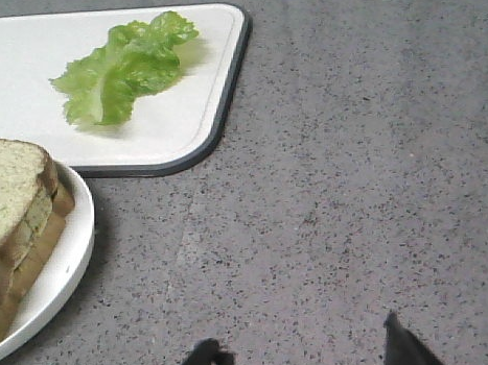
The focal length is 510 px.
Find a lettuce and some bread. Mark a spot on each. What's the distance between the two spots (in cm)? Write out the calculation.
Lettuce: at (137, 65), depth ~ 44.6 cm
Bread: at (19, 202), depth ~ 32.3 cm
Difference in the image plane ~ 13.1 cm
Depth difference = 44.6 - 32.3 = 12.3 cm
Total distance = sqrt(difference in the image plane**2 + depth difference**2) = sqrt(13.1**2 + 12.3**2) = 18.0 cm
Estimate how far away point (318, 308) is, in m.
0.30
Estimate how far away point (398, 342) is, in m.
0.11
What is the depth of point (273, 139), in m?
0.40
